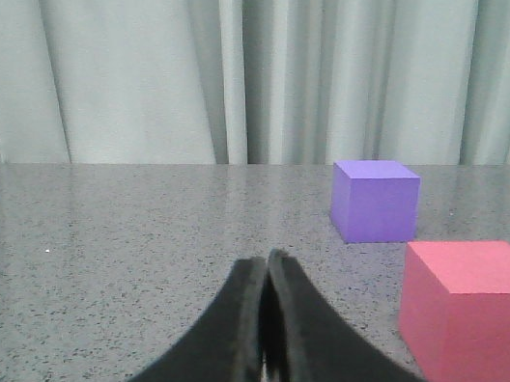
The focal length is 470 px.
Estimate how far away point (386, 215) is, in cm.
41.2
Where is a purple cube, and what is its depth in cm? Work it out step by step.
Location: (374, 209)
Opposite edges: (331, 201), (416, 201)
Apparent size = 416 - 331 = 85 px
Real size ≈ 8.0 cm
Distance = focal length * real size / apparent size = 470 * 8.0 / 85 = 44.2 cm
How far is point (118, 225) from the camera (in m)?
0.445
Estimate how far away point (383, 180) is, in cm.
40.2
